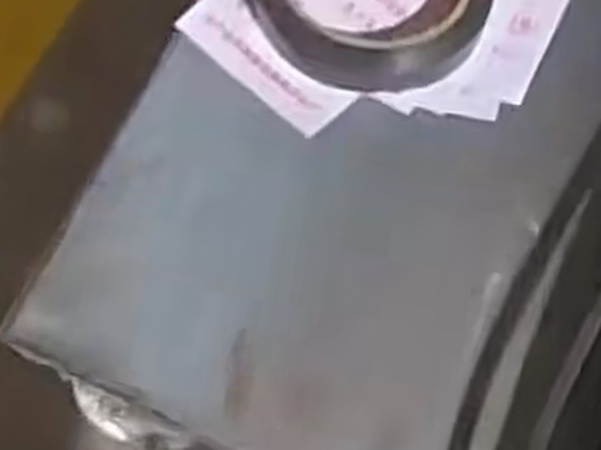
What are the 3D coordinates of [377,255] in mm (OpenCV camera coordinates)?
(30, 12, 443)

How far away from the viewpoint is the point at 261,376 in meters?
0.429

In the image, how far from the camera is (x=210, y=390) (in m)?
0.428

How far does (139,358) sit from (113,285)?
0.098 feet

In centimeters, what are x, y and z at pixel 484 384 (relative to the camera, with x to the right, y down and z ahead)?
(6.9, 6.0, 43.0)

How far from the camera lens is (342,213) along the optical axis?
44.7cm

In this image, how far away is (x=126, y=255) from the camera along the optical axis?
441 millimetres

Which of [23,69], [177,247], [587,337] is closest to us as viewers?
[587,337]

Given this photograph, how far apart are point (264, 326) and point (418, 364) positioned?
0.060 m

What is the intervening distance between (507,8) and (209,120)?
0.134 m

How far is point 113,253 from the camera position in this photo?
441 millimetres

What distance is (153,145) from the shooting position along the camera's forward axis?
17.77 inches

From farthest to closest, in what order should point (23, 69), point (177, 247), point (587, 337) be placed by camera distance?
point (23, 69) > point (177, 247) > point (587, 337)

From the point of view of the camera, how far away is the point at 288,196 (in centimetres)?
44.8

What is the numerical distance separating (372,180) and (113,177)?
101 mm

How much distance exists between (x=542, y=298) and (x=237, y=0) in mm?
174

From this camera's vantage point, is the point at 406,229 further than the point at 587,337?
Yes

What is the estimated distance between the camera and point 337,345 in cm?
43.3

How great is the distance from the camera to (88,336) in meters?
0.430

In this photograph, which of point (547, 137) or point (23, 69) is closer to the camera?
point (547, 137)

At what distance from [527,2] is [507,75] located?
0.114 feet

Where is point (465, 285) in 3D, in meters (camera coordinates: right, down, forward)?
(0.063, 0.023, 0.440)

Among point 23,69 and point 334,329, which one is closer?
point 334,329
